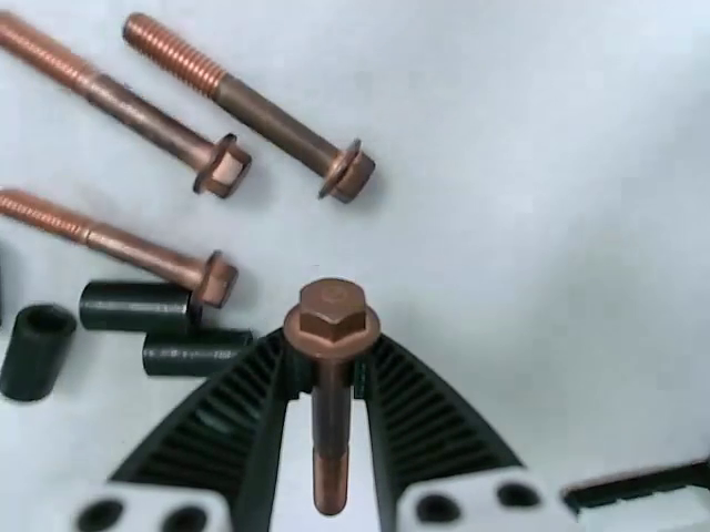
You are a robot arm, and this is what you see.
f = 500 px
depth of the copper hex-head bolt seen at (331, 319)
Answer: 0.112 m
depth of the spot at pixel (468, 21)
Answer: 0.140 m
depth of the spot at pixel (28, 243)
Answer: 0.170 m
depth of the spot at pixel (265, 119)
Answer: 0.141 m
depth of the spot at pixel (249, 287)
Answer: 0.176 m
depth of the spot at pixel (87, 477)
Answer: 0.215 m
